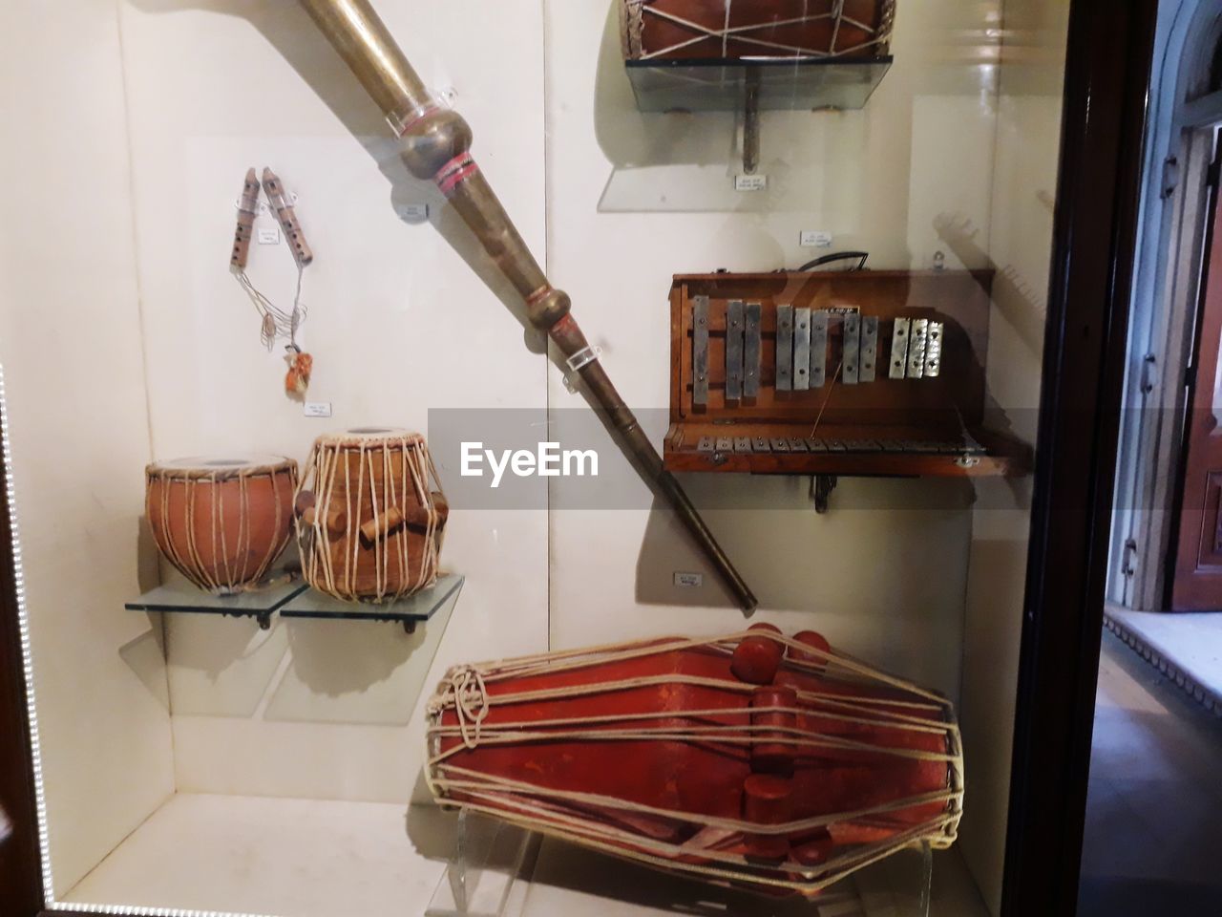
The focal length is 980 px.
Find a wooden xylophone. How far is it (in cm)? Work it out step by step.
Location: (833, 374)
Endpoints: (672, 367), (982, 382)
Apparent size = √((982 − 672)² + (382 − 367)²) = 310 px
Physical size ≈ 46.5 cm
Distance from the camera = focal length × physical size / apparent size = 980 × 46.5 / 310 = 147.0 cm
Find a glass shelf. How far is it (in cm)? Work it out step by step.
Location: (764, 76)
Endpoints: (632, 86), (881, 78)
Apparent size = √((881 − 632)² + (86 − 78)²) = 249 px
Physical size ≈ 36.6 cm
Distance from the camera = focal length × physical size / apparent size = 980 × 36.6 / 249 = 144.0 cm
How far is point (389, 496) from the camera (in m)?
1.472
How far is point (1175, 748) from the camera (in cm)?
140.1
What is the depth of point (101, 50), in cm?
154.2
